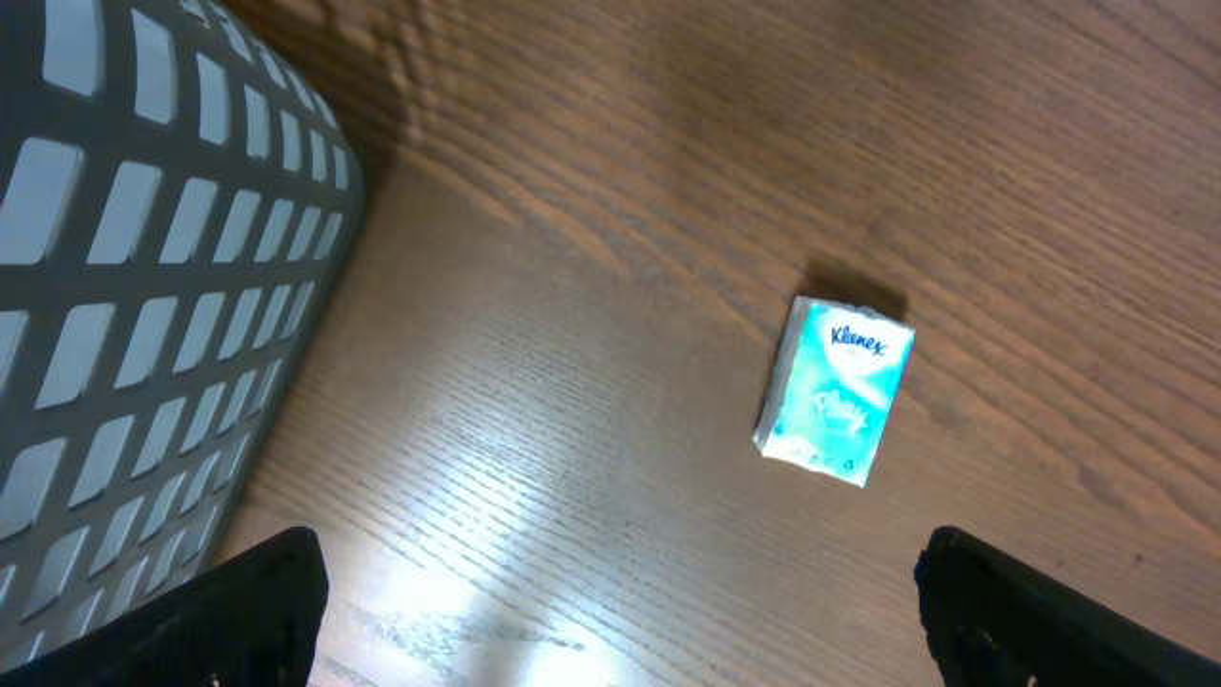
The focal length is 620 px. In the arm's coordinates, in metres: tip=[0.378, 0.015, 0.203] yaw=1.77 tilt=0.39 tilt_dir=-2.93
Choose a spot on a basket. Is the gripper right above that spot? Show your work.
Basket: at (134, 287)
Spot straight below the gripper: (617, 382)
Offset right in the image: about -0.119 m
Offset up in the image: about 0.043 m
Image right, in the arm's axes = (cos(yaw), sin(yaw)) = (cos(1.77), sin(1.77)) = (-0.198, 0.980)
Image up, in the arm's axes = (-sin(yaw), cos(yaw)) = (-0.980, -0.198)
Move = offset right * image right + offset up * image up = -0.119 * (-0.198, 0.980) + 0.043 * (-0.980, -0.198) = (-0.019, -0.125) m
New position = tip + move = (0.378, 0.015) + (-0.019, -0.125) = (0.359, -0.110) m
Length of the move = sqrt((-0.019)^2 + (-0.125)^2) = 0.126 m
Lined up (within 0.02 m)? 0.126 >= 0.02, so no
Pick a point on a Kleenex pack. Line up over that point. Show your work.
Kleenex pack: at (838, 390)
Spot straight below the gripper: (617, 382)
Offset right in the image: about 0.098 m
Offset up in the image: about 0.002 m
Image right, in the arm's axes = (cos(yaw), sin(yaw)) = (cos(1.77), sin(1.77)) = (-0.198, 0.980)
Image up, in the arm's axes = (-sin(yaw), cos(yaw)) = (-0.980, -0.198)
Move = offset right * image right + offset up * image up = 0.098 * (-0.198, 0.980) + 0.002 * (-0.980, -0.198) = (-0.021, 0.096) m
New position = tip + move = (0.378, 0.015) + (-0.021, 0.096) = (0.357, 0.111) m
Length of the move = sqrt((-0.021)^2 + 0.096^2) = 0.098 m
Lined up before moving (within 0.02 m)? 0.098 >= 0.02, so no
